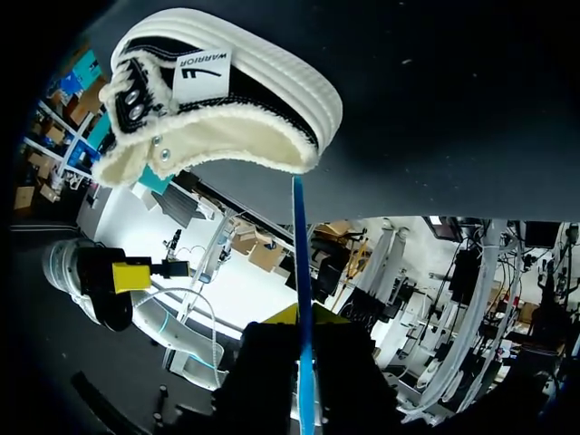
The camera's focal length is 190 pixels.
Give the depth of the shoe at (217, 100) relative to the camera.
About 0.078 m

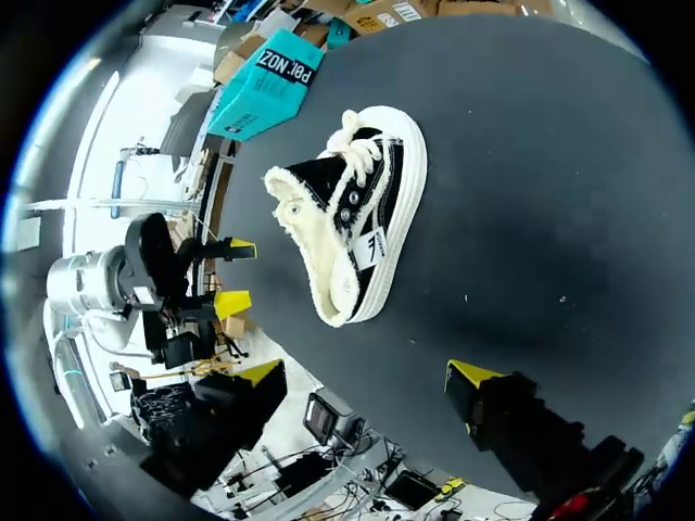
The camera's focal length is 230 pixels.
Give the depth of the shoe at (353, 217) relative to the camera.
About 0.192 m

